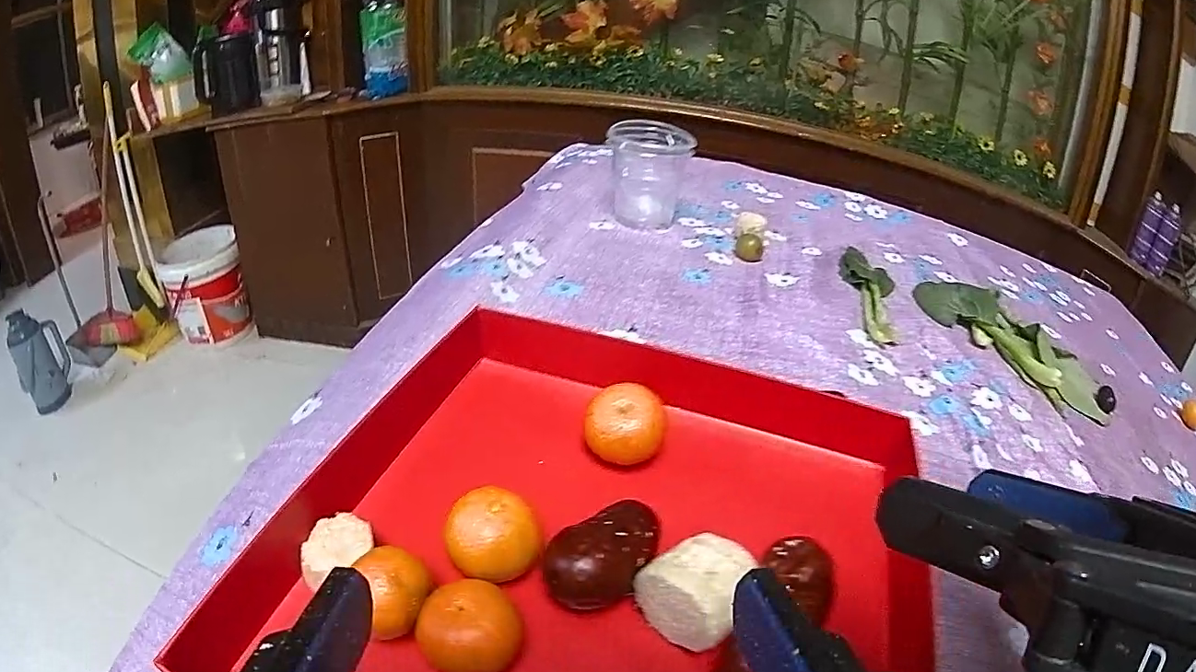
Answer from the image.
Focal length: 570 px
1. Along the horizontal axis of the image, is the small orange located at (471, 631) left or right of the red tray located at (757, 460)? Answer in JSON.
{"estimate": "left"}
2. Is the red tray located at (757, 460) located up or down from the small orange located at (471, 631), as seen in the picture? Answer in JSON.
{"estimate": "up"}
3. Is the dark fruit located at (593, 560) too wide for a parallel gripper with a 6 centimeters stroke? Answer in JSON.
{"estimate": false}
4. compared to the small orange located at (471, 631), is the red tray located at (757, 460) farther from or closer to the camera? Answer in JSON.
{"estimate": "farther"}
